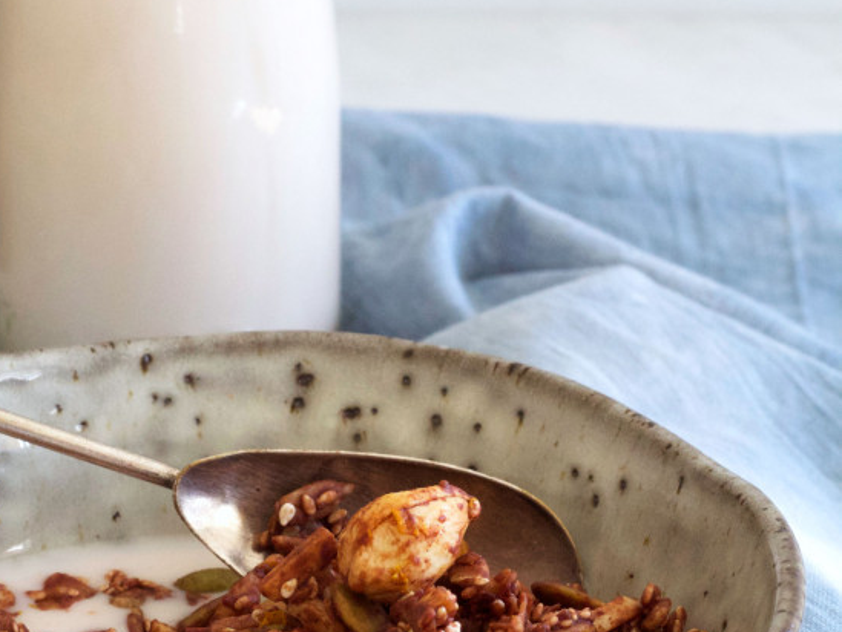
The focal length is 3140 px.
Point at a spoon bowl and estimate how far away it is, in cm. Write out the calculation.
Location: (276, 471)
Endpoints: (177, 482), (569, 533)
Size in the image = √((569 − 177)² + (533 − 482)²) = 395 px
Real size ≈ 6.4 cm
Depth = focal length × real size / size in the image = 3140 × 6.4 / 395 = 50.9 cm
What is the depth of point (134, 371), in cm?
52.9
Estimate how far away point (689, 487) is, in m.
0.485
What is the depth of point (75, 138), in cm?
57.5
